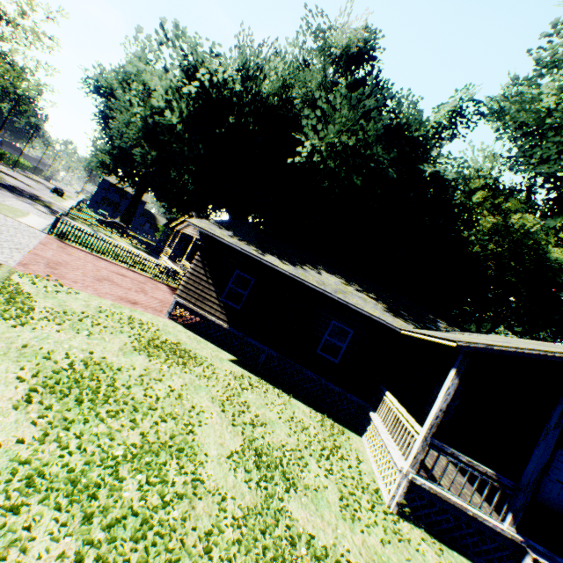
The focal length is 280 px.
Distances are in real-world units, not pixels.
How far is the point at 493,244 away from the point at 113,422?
88.1 feet

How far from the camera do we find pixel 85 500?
3.65 m

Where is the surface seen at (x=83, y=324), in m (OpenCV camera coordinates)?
(-5.91, 1.27, 8.38)

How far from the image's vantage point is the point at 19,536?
296 cm

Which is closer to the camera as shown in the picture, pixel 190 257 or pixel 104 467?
pixel 104 467

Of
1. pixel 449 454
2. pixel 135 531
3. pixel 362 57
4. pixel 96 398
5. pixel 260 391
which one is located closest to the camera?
pixel 135 531

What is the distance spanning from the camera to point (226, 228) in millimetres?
14148

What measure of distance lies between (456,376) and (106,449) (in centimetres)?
773

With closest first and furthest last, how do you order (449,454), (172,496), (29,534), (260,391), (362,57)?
(29,534)
(172,496)
(260,391)
(449,454)
(362,57)

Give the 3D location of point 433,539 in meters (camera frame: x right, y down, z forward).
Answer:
(3.66, 6.22, 6.79)

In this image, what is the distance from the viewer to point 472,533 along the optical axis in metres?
8.08

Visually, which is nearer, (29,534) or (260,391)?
(29,534)

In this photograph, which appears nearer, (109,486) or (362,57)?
(109,486)

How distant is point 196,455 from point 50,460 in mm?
2389

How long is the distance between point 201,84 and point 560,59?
25106mm

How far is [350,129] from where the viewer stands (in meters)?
12.9

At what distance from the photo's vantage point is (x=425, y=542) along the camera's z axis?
6.52 meters

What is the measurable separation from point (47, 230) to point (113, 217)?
1914 inches

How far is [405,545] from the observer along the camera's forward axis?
6.04m

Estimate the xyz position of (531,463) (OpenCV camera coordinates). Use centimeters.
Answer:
(610, 443, 686)

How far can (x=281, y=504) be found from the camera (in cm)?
527

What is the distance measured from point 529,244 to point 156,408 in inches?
944

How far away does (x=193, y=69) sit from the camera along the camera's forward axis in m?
15.1
